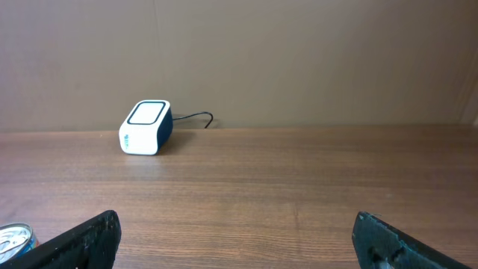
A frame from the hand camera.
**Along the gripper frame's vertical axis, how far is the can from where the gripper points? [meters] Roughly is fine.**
Down by 0.17 m.

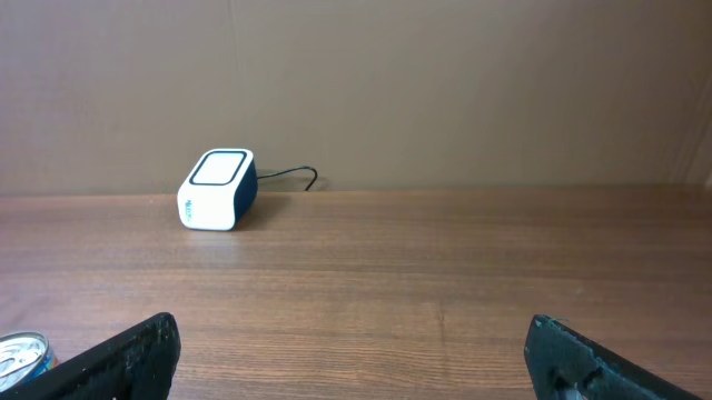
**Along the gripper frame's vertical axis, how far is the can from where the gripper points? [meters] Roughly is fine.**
Down by 0.17 m.

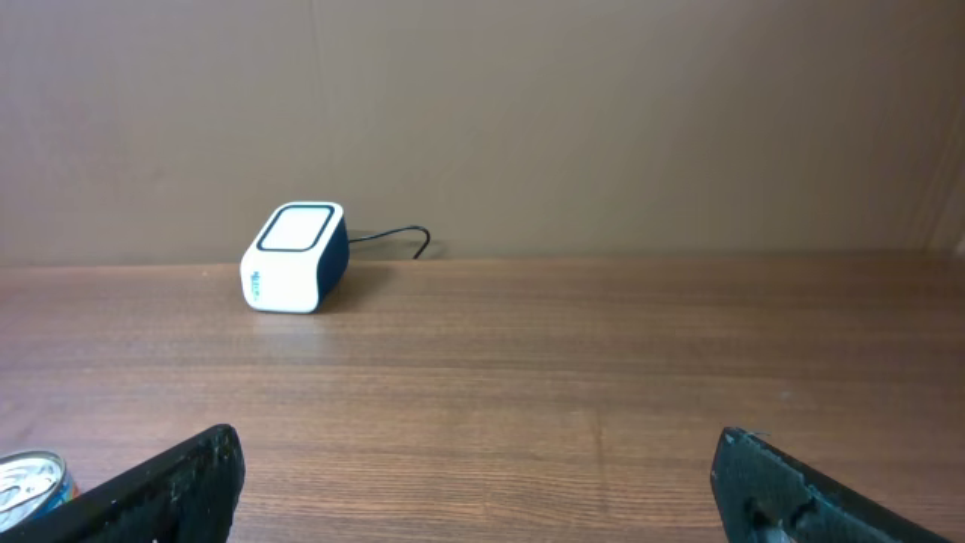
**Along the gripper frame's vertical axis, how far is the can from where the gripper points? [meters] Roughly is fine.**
Down by 0.17 m.

